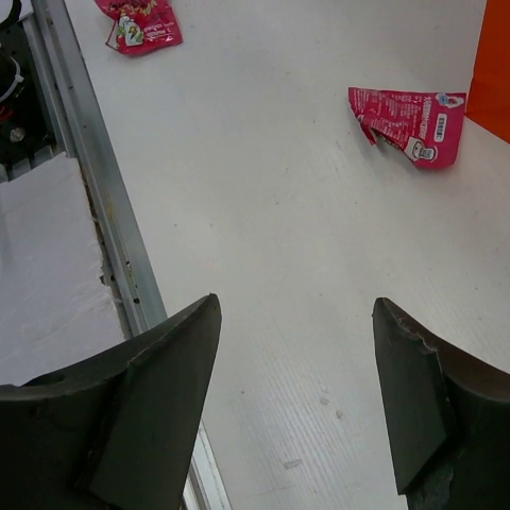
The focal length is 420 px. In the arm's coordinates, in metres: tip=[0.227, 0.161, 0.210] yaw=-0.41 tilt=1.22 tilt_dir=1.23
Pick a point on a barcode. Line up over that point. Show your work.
Barcode: at (442, 119)
Where the gripper would land: (350, 360)
Offset right in the picture ≈ 0.088 m
Offset up in the picture ≈ 0.207 m
Picture right, in the arm's axes = (cos(yaw), sin(yaw)) = (cos(-0.41), sin(-0.41)) = (0.917, -0.399)
Picture up, in the arm's axes = (-sin(yaw), cos(yaw)) = (0.399, 0.917)
Move = offset right · picture right + offset up · picture up = 0.088 · (0.917, -0.399) + 0.207 · (0.399, 0.917) = (0.163, 0.155) m
Target = tip + move = (0.227, 0.161) + (0.163, 0.155) = (0.390, 0.316) m
Distance to move = √(0.163² + 0.155²) = 0.225 m
Lined up to begin with (within 0.02 m)? 0.225 ≥ 0.02, so no
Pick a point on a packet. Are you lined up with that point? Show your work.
Packet: at (421, 122)
Where the gripper would land: (350, 360)
Offset right in the picture ≈ 0.069 m
Offset up in the picture ≈ 0.205 m
Picture right, in the arm's axes = (cos(yaw), sin(yaw)) = (cos(-0.41), sin(-0.41)) = (0.917, -0.399)
Picture up, in the arm's axes = (-sin(yaw), cos(yaw)) = (0.399, 0.917)
Move = offset right · picture right + offset up · picture up = 0.069 · (0.917, -0.399) + 0.205 · (0.399, 0.917) = (0.145, 0.160) m
Target = tip + move = (0.227, 0.161) + (0.145, 0.160) = (0.372, 0.321) m
Distance to move = √(0.145² + 0.160²) = 0.216 m
Lined up (within 0.02 m)? 0.216 ≥ 0.02, so no
